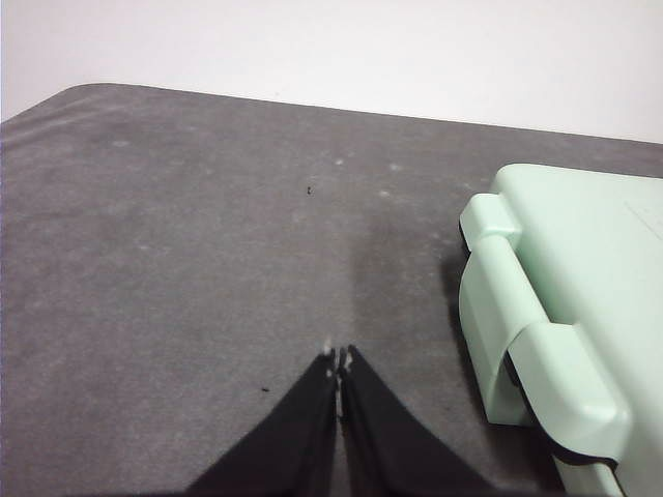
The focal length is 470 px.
what depth is the dark grey mat at x=188, y=238 at
Measure in centimetres.
36.5 cm.
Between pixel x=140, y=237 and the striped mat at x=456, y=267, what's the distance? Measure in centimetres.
Not in this picture.
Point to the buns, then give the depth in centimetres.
Not in this picture.
